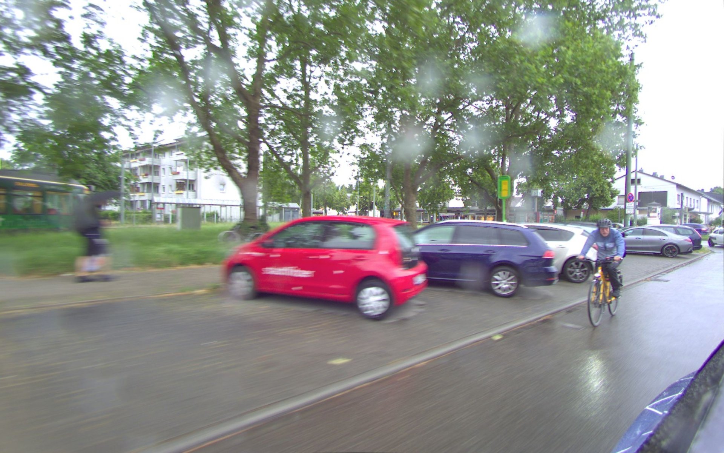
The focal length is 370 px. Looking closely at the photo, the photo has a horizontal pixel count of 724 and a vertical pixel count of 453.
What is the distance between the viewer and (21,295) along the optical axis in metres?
5.94

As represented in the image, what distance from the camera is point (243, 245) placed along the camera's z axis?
6455 mm

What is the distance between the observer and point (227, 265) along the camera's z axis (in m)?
6.50

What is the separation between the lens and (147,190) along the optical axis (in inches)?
2398

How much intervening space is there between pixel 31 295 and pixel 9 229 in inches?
646

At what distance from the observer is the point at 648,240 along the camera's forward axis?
18.4 metres

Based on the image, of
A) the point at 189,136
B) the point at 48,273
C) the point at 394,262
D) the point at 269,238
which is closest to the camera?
the point at 394,262

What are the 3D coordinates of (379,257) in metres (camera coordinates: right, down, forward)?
(0.33, 0.49, 5.49)

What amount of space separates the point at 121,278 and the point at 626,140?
3092cm

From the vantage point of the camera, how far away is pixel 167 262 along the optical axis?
9244mm

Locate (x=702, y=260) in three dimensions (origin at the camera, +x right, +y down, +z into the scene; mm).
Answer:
(14876, 1581, 16136)

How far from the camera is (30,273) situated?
24.5 feet

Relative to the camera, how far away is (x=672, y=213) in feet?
171

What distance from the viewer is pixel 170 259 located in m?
9.21

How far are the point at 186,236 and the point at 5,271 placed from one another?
9.19 metres

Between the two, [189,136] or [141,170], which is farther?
[141,170]

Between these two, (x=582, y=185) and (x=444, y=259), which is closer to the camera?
(x=444, y=259)

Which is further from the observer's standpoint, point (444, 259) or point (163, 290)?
point (444, 259)

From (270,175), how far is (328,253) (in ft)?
59.8

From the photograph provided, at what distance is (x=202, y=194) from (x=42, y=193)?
111ft

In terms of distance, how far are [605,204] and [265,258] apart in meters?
64.0

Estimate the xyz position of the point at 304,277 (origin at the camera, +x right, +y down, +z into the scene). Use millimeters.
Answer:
(-840, 836, 5929)

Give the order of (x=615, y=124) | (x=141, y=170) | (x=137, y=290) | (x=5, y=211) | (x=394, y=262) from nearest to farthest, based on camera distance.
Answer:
(x=394, y=262) → (x=137, y=290) → (x=5, y=211) → (x=615, y=124) → (x=141, y=170)
